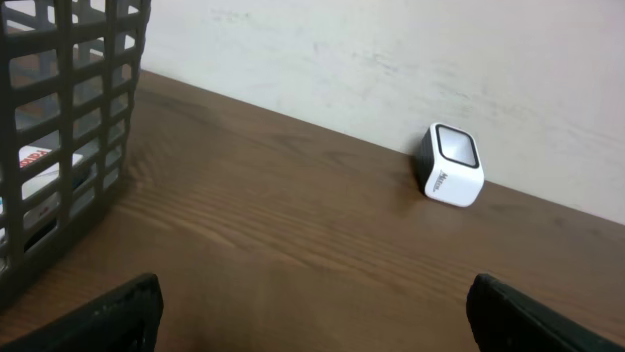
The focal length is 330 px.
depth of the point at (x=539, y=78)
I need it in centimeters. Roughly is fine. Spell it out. Fifty-four centimetres.
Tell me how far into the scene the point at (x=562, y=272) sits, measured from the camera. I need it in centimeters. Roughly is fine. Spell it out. Forty-five centimetres.
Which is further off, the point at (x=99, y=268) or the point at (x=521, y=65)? The point at (x=521, y=65).
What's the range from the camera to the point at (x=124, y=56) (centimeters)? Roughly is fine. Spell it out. Twenty-one centimetres.
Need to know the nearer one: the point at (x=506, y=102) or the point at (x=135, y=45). The point at (x=135, y=45).
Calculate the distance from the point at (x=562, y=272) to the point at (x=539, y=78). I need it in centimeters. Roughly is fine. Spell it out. Thirty-one centimetres.
